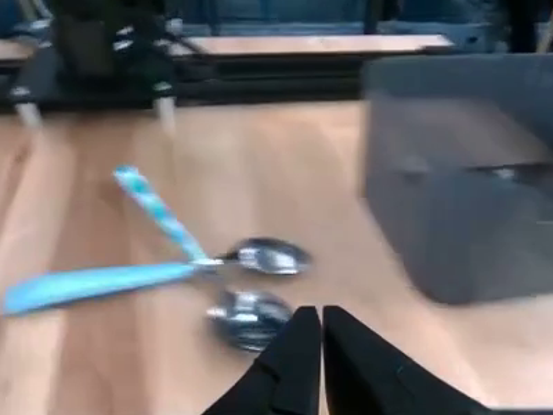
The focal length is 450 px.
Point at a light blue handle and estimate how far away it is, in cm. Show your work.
Location: (51, 289)
Endpoints: (5, 299), (182, 263)
Size in the image = √((182 - 5)² + (299 - 263)²) = 181 px
Physical size ≈ 8.7 cm
Depth = focal length × physical size / size in the image = 450 × 8.7 / 181 = 21.6 cm
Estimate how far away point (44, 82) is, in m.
0.357
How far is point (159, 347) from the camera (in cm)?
20.6
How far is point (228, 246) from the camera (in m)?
0.260
